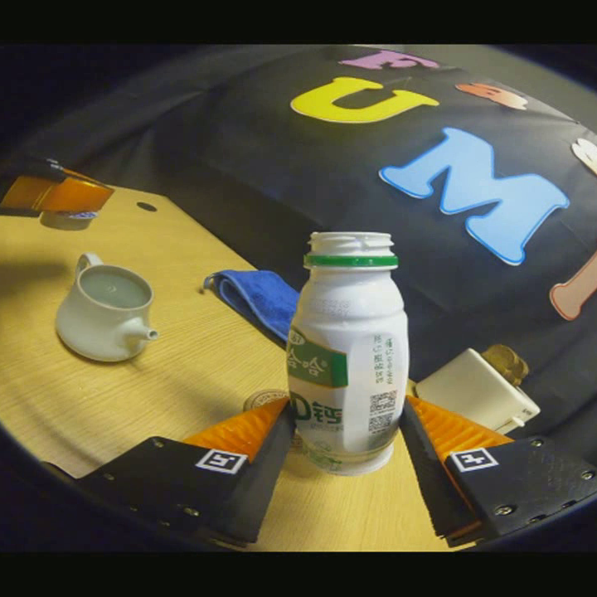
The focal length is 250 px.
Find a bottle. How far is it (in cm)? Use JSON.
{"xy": [349, 349], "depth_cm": 9.8}
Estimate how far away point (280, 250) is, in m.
0.507
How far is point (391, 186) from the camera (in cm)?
41.4
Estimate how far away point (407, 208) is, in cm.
42.3
